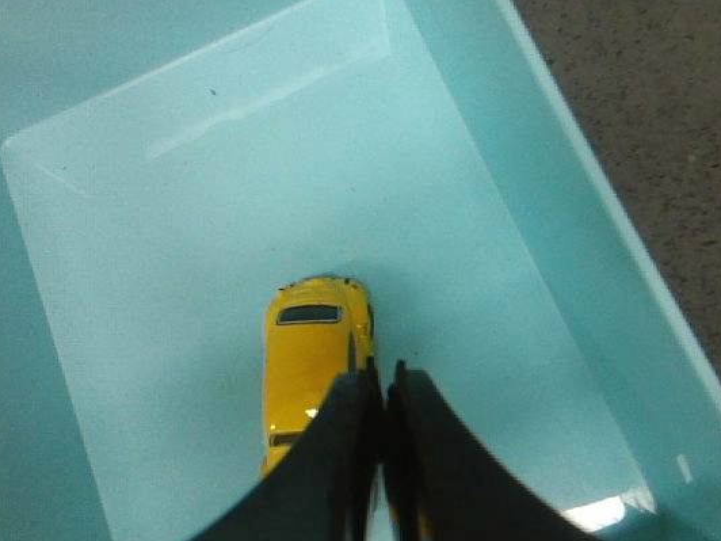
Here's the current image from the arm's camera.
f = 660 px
Prompt: Checking: how far is the point at (484,84) from my camera right now, in mm? Leave out the unit.
Response: 261

Prompt: The point at (168,383) — depth, in mm? Leave out the unit.
Response: 307

Prompt: Compute the depth of the point at (61,130) in camera coordinates. Use mm. Leave out the unit.
Response: 342

Prompt: What is the distance between the point at (239,206) and the point at (64,190), measured point to point, in mm? Leave out the unit.
Response: 90

